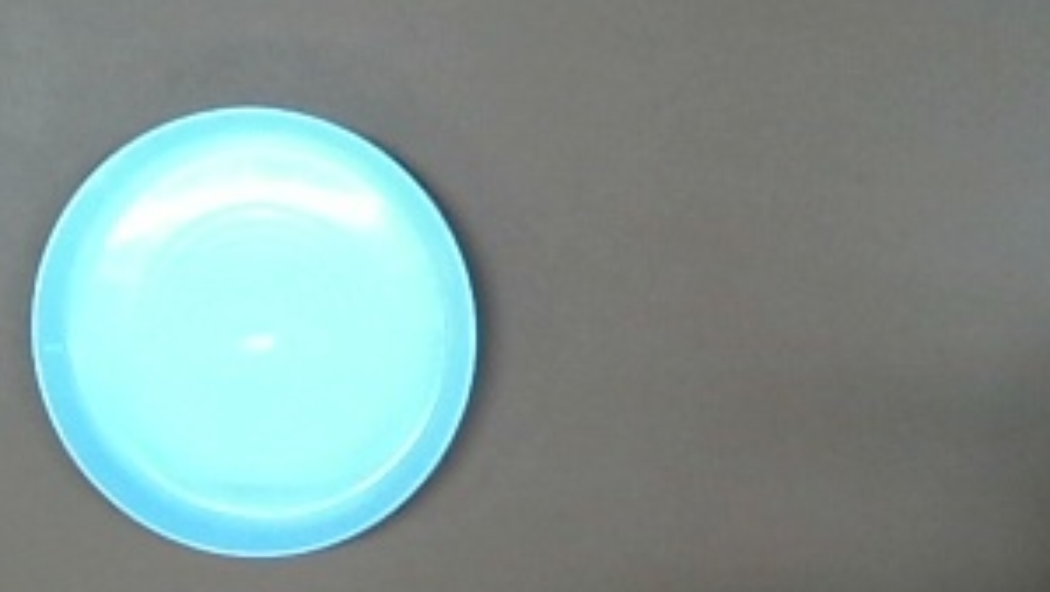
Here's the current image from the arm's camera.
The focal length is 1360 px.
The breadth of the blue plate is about 0.184 m.
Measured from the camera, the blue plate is 0.570 m away.
